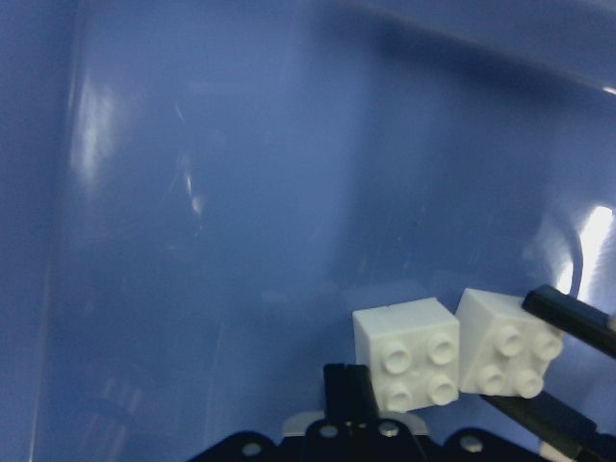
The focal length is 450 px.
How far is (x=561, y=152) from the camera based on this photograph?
6.36 inches

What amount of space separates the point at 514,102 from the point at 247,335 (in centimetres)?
12.3

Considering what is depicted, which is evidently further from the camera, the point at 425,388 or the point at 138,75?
the point at 425,388

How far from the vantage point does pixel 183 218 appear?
0.14 metres

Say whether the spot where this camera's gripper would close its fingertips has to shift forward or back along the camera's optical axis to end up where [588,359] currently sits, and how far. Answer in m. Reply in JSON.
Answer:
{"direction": "forward", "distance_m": 0.031}

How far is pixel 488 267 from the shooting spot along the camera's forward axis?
0.17 m

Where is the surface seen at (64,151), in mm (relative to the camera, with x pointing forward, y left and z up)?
(130, 71, 24)

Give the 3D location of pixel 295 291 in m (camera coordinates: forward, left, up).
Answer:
(0.158, 0.005, -0.021)

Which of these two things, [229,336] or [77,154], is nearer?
[77,154]

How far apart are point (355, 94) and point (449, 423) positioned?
13.9 centimetres

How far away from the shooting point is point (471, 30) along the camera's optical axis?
0.456 feet

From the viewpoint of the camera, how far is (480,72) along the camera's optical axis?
0.15m

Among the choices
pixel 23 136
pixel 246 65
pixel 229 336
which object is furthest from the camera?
pixel 229 336

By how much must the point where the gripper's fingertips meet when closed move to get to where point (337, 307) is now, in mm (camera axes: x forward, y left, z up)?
(3, 3, 30)

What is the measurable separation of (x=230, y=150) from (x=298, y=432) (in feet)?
0.35

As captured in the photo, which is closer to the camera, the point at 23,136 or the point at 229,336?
the point at 23,136

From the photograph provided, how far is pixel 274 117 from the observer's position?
140 mm

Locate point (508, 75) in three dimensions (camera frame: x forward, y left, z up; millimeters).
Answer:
(150, -67, 53)

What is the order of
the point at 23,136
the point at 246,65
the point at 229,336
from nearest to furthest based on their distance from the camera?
the point at 23,136, the point at 246,65, the point at 229,336

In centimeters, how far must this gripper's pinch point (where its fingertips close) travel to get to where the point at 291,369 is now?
2.2

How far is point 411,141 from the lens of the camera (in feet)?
0.49

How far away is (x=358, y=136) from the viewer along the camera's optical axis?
0.15m

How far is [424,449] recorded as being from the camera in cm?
11.1

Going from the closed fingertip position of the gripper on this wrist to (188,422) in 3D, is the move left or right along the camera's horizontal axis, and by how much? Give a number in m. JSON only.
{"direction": "left", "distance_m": 0.058}

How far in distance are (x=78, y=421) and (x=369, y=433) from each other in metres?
0.11

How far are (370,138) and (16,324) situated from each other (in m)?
0.12

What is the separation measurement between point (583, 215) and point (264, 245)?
122mm
